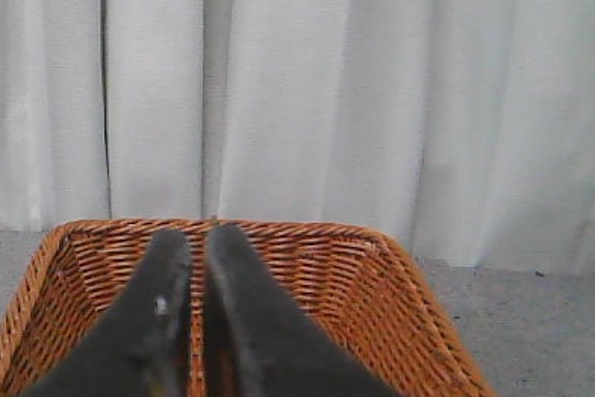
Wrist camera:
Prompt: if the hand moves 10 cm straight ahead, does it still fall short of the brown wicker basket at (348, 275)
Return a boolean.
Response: True

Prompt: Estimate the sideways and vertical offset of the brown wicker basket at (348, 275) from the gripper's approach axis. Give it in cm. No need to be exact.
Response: 11 to the right, then 22 down

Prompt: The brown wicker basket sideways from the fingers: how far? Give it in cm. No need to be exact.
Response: 11 to the right

